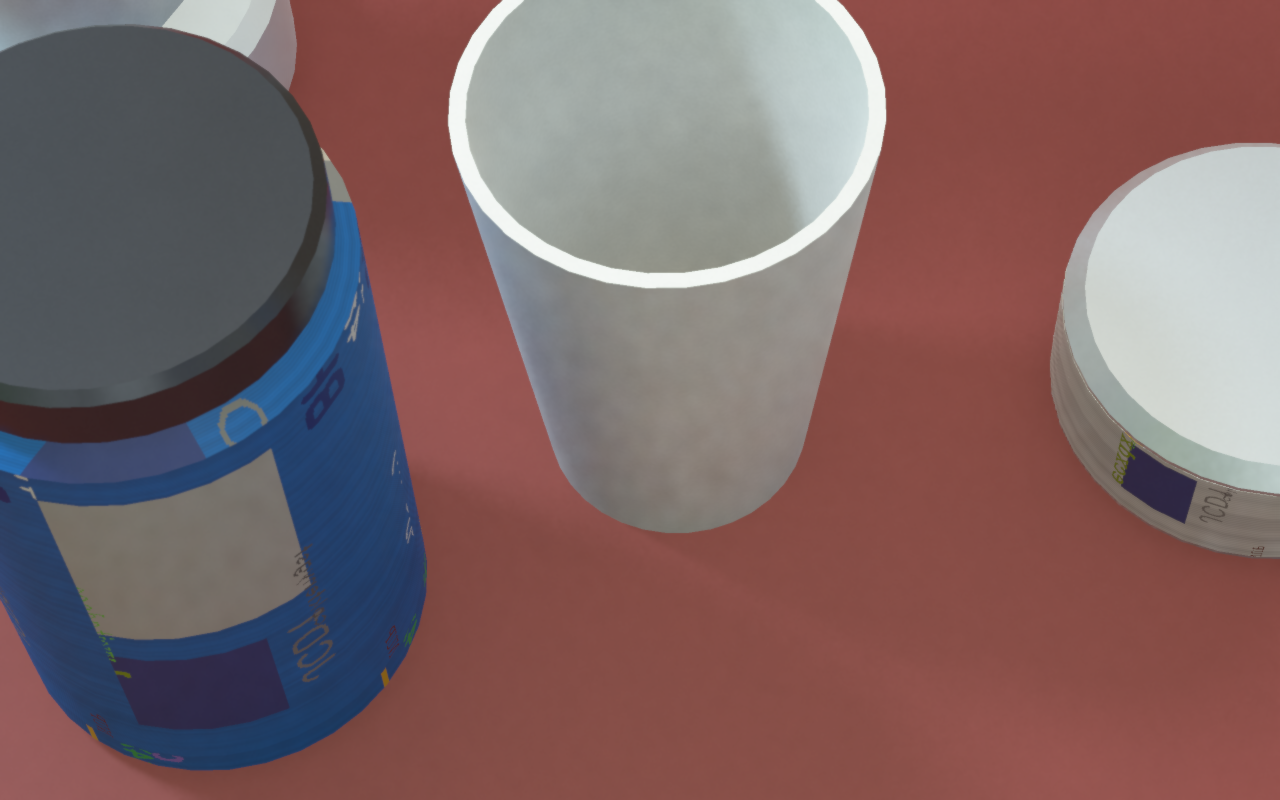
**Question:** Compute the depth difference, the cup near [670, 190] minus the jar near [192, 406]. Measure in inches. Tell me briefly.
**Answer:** By about 5.0 inches.

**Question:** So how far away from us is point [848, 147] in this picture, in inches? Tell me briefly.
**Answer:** About 19.7 inches.

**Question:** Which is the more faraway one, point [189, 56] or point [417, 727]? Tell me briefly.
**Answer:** Point [417, 727] sits farther back.

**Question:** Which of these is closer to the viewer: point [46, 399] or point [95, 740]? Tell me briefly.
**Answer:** I'd say point [46, 399].

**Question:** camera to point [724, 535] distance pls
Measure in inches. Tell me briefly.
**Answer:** Maybe 22.0 inches.

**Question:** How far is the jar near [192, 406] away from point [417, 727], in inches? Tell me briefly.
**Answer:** Close to 5.2 inches.

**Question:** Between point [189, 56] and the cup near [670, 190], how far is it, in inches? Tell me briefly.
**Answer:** About 5.2 inches apart.

